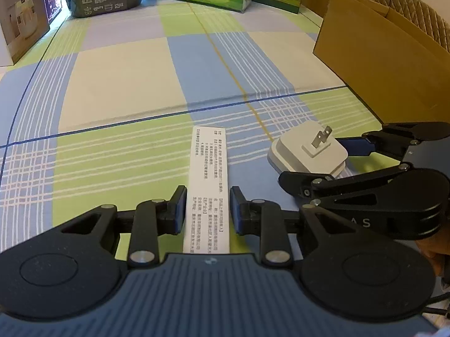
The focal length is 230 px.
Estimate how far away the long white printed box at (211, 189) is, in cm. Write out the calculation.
Real size: about 2.5 cm
Edges: (188, 189), (228, 189)
Size in the image = 228 - 188 = 40 px
Distance = focal length * real size / size in the image = 230 * 2.5 / 40 = 14.4 cm
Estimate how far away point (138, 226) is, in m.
0.079
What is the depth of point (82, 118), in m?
0.223
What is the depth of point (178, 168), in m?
0.199
